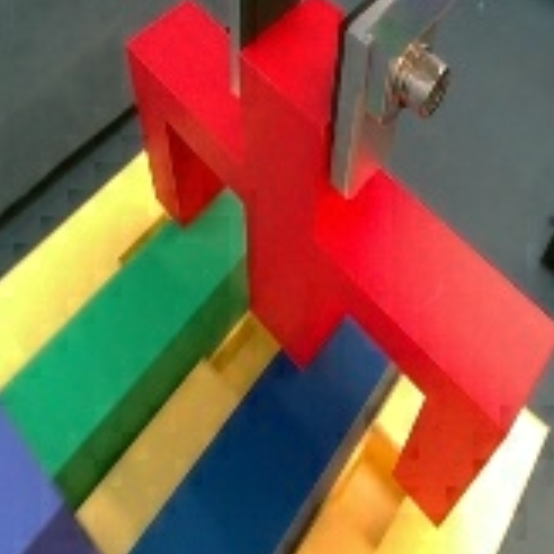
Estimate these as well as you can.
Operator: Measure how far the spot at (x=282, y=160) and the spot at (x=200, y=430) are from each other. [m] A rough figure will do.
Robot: 0.11 m
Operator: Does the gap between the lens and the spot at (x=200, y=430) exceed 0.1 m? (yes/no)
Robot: Yes
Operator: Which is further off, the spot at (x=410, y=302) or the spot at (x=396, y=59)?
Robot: The spot at (x=410, y=302)
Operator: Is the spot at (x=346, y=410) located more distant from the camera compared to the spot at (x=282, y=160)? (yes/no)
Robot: Yes
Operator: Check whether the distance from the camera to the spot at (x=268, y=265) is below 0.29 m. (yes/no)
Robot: Yes
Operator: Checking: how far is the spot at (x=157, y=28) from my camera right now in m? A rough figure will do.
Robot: 0.19 m
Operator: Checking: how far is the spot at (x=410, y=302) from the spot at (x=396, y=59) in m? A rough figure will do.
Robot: 0.06 m
